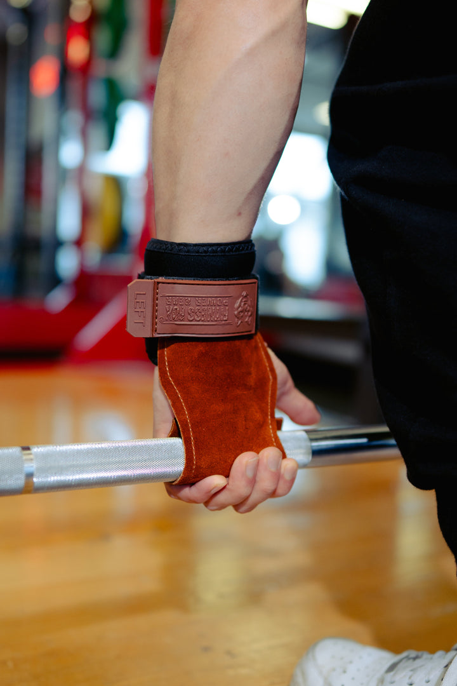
**Question:** How much distance lies between the brown leather grip @ (218, 401) and the velcro strap @ (191, 308), point to point? Answer in centimeters. Reply in plain English.
**Answer:** I'd say 6.0 cm.

**Question:** What's the camera's distance to the brown leather grip @ (218, 401)? Answer in centimeters. Reply in plain English.
**Answer:** About 58.9 cm from the camera.

**Question:** What's the distance from my viewpoint to the velcro strap @ (191, 308)? Answer in centimeters. Reply in plain English.
**Answer:** About 58.6 cm from the camera.

**Question:** Depth reading at the surface at (211, 100)? Answer in centimeters. Reply in plain English.
**Answer:** The depth is 57.5 cm.

